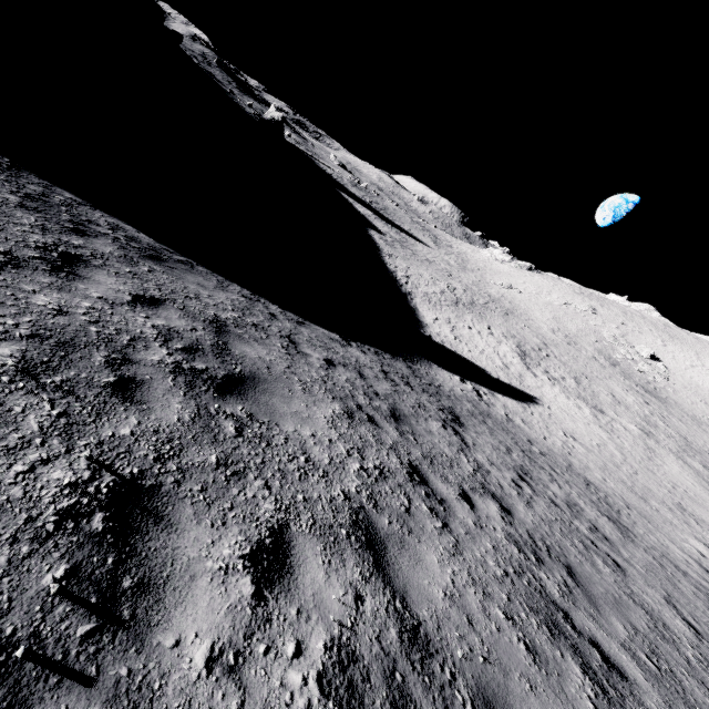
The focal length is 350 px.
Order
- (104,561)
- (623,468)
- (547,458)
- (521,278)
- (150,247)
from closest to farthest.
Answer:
(104,561), (150,247), (547,458), (623,468), (521,278)

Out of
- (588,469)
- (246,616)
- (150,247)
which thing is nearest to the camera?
(246,616)

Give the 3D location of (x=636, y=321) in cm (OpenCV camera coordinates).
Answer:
(4630, -537, 5822)

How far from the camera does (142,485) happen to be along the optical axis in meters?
2.49

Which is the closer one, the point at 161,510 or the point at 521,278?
the point at 161,510

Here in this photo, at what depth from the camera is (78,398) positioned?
9.20 ft

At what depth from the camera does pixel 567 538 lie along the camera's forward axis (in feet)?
22.5

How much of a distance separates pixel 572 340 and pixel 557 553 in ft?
157

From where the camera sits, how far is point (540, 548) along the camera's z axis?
5672 mm

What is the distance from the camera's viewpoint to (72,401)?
274 centimetres

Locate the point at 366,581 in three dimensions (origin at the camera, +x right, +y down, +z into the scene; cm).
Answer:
(10, 187, 293)

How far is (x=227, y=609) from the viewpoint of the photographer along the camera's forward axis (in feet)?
6.93

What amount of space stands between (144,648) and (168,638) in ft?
0.39

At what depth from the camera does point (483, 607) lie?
3486 mm

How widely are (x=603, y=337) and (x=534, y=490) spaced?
5277cm

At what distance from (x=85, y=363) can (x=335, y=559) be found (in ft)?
9.16

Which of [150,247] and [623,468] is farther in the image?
[623,468]

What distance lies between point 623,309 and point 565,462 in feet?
208

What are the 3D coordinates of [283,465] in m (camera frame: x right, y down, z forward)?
(-0.74, 1.16, 3.70)

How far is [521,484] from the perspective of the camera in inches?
335

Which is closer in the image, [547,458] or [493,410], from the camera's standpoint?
[547,458]

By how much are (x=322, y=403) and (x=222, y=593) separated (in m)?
3.70

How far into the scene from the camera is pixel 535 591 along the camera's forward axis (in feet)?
14.4
